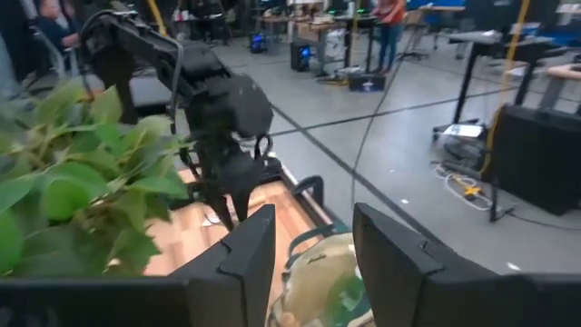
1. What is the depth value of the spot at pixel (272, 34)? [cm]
Its depth is about 685.6 centimetres.
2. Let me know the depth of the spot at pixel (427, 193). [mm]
Roughly 2202 millimetres from the viewpoint.
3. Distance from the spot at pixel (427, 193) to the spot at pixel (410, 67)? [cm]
That's roughly 417.0 centimetres.
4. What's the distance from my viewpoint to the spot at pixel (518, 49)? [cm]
The camera is 208.0 centimetres from the spot at pixel (518, 49).
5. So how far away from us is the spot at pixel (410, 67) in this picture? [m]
5.578 metres.
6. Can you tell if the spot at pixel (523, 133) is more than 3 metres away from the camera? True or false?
False.
